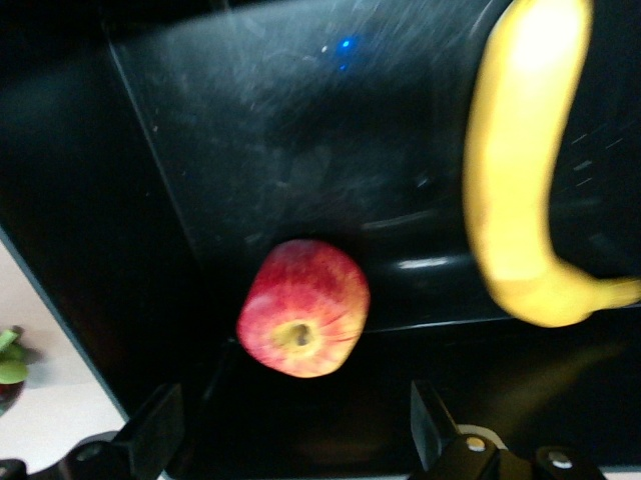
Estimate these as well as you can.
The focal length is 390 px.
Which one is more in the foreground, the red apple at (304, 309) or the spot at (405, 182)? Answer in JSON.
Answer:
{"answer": "red apple at (304, 309)"}
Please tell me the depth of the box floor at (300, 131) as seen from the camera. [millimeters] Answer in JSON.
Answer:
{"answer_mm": 207}
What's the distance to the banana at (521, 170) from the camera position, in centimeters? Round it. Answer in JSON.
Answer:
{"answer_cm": 18}
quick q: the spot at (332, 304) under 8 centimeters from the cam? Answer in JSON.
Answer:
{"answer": false}
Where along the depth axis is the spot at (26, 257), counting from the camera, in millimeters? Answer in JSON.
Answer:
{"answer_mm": 141}
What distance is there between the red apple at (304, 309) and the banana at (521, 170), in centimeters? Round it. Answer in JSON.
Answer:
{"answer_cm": 12}
